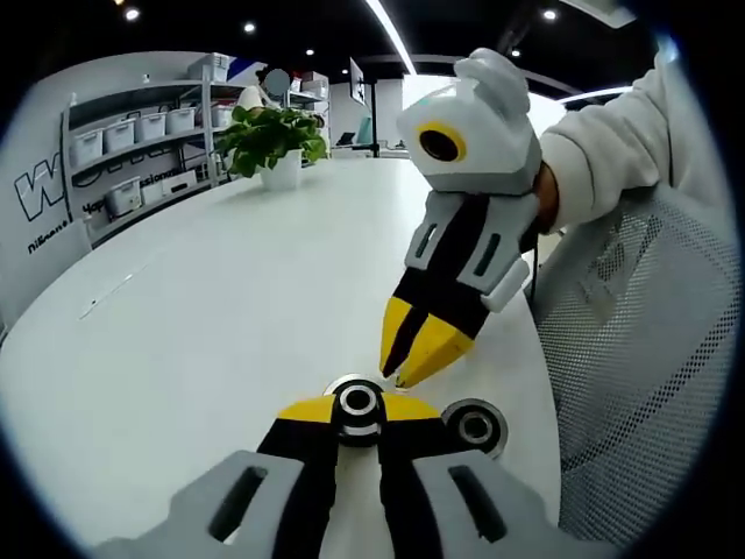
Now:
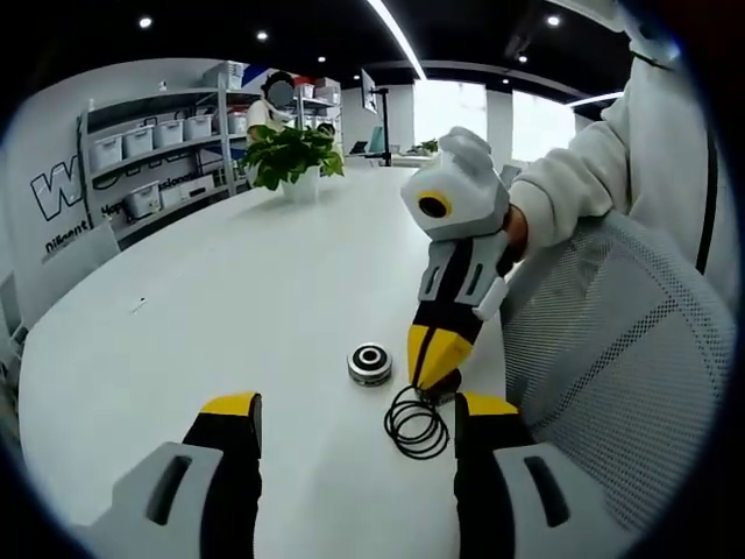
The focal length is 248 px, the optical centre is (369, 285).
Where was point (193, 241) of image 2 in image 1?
[162, 235]
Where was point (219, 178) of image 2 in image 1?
[202, 174]
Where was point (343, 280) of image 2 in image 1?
[319, 274]
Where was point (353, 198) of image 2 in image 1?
[337, 185]
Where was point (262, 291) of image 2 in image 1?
[218, 290]
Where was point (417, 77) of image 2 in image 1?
[406, 71]
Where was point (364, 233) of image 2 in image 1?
[348, 219]
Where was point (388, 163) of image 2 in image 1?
[376, 155]
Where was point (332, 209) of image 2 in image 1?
[313, 196]
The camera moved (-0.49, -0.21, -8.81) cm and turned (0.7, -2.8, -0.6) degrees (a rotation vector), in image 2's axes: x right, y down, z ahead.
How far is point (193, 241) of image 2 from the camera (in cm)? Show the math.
Match in image 1: (162, 235)
Lens distortion: too large to triangulate
Depth by eye ≈ 59.8 cm
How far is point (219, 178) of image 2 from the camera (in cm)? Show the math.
Match in image 1: (202, 174)
Lens distortion: too large to triangulate
Depth by eye ≈ 213.6 cm
